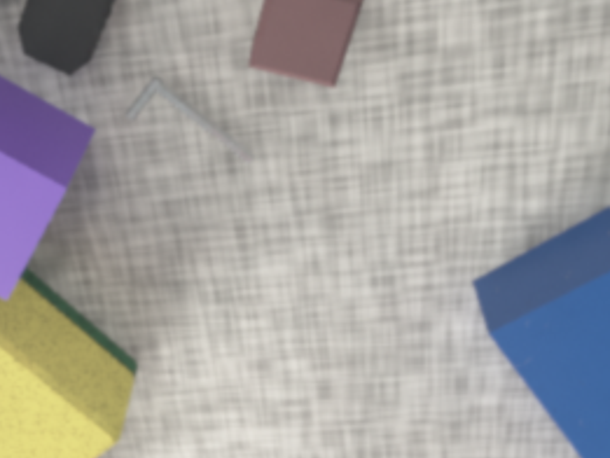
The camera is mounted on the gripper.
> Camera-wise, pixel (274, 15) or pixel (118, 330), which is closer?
pixel (274, 15)
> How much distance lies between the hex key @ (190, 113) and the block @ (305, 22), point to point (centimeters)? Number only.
4.3
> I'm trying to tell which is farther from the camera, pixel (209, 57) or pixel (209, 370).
pixel (209, 370)
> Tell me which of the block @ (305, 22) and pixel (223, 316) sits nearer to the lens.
block @ (305, 22)
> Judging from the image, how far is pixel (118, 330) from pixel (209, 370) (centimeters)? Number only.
3.1
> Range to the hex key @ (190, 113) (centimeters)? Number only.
23.3
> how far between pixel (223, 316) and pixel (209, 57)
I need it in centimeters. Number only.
7.8
